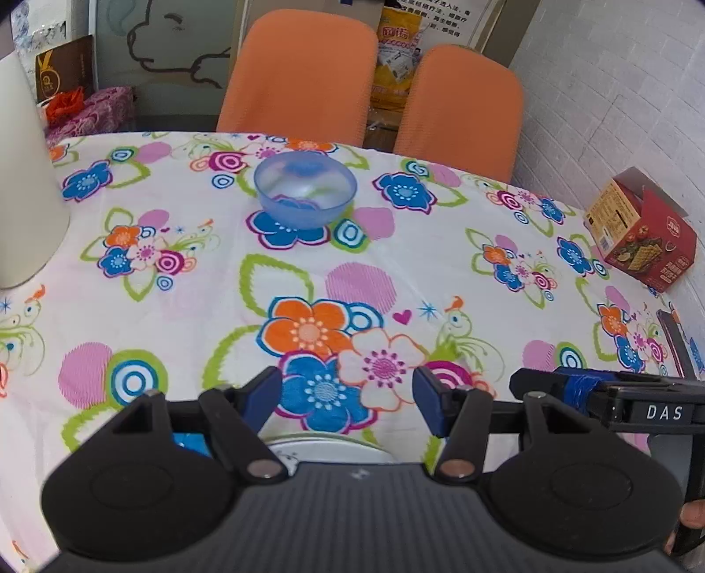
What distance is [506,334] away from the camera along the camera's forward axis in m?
0.308

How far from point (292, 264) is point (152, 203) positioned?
17.9 cm

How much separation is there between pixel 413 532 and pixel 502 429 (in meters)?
0.060

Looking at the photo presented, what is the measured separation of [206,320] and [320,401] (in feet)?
0.358

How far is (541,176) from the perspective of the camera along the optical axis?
93.2cm

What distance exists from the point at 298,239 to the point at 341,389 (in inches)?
6.05

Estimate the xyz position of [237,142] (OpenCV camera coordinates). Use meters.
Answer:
(-0.174, -0.207, 0.393)

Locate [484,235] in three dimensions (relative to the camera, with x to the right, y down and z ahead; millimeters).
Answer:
(155, -74, 399)

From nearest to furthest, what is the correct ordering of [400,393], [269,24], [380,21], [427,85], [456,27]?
1. [400,393]
2. [269,24]
3. [427,85]
4. [380,21]
5. [456,27]

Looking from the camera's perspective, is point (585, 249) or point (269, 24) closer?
point (585, 249)

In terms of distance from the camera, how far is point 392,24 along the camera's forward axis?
87.9 cm

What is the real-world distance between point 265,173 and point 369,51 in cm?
59.5

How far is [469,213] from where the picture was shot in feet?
1.379

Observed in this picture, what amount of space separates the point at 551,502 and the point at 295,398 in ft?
0.656

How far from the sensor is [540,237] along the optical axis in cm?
44.1

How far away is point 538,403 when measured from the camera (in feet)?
0.283

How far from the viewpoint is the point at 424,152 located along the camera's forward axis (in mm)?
854

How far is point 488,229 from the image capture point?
410 mm

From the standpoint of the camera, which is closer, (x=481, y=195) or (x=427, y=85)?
(x=481, y=195)

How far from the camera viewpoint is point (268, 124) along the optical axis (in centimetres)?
75.8

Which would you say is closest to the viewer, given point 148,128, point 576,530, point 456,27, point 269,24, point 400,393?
point 576,530

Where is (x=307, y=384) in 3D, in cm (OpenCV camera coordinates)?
(-4.2, 6.6, 23.1)

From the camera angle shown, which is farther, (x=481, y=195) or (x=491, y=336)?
(x=481, y=195)
